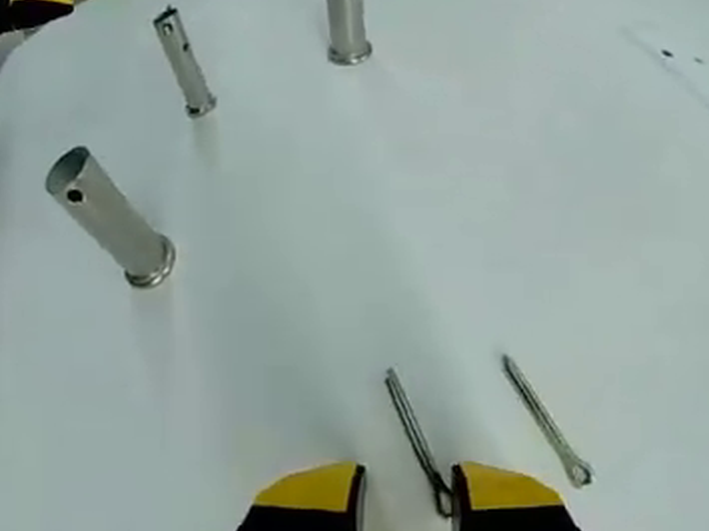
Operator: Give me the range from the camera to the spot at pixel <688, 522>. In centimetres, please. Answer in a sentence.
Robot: From the lens, the spot at pixel <688, 522> is about 9.5 cm away.
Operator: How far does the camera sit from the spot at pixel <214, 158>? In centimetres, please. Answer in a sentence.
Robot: The camera is separated from the spot at pixel <214, 158> by 19.6 cm.
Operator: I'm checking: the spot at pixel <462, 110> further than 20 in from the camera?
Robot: nope
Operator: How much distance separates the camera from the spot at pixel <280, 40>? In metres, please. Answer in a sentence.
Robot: The spot at pixel <280, 40> is at a depth of 0.246 m.
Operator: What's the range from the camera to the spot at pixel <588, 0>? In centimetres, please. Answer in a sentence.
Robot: The estimated depth of the spot at pixel <588, 0> from the camera is 26.1 cm.
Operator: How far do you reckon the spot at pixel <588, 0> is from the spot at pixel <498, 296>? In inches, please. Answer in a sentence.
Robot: The distance of the spot at pixel <588, 0> from the spot at pixel <498, 296> is about 11.5 in.
